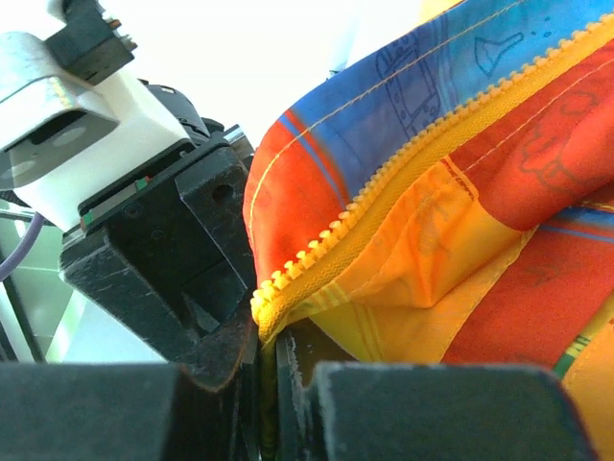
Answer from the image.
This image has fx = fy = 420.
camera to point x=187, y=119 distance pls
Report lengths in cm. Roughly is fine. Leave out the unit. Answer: 21
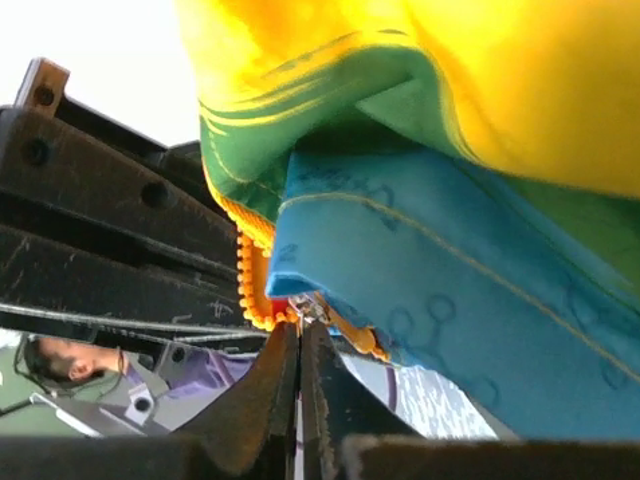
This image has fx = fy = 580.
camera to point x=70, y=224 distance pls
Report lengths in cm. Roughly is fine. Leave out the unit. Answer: 16
